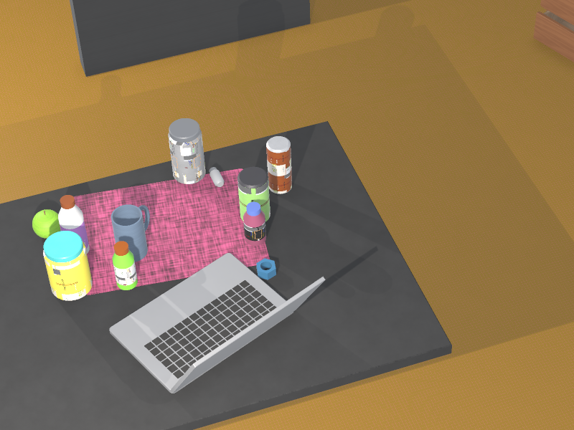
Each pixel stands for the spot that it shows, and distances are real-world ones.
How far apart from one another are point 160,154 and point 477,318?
1115mm

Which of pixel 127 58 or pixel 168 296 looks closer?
pixel 168 296

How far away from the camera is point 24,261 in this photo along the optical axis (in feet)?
9.56

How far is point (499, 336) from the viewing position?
356.7 cm

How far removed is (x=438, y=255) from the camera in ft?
12.39

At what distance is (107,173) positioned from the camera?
4.05m

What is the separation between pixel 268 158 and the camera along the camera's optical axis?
2969 millimetres

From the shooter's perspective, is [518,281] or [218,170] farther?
[518,281]

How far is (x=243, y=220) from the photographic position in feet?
9.50

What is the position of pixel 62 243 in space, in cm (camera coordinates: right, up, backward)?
(-45.8, -5.8, -276.5)

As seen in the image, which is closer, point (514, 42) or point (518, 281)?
point (518, 281)

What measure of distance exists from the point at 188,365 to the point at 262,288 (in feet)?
0.80

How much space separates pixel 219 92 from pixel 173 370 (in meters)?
1.76

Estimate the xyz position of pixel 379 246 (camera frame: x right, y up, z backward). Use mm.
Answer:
(199, -69, -2913)

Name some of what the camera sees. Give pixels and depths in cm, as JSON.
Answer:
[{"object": "mug", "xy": [131, 228], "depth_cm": 283.0}, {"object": "jar", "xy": [67, 265], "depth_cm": 274.9}]

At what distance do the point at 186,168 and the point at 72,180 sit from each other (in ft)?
3.59

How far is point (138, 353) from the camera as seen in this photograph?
2711mm

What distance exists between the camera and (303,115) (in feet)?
13.80
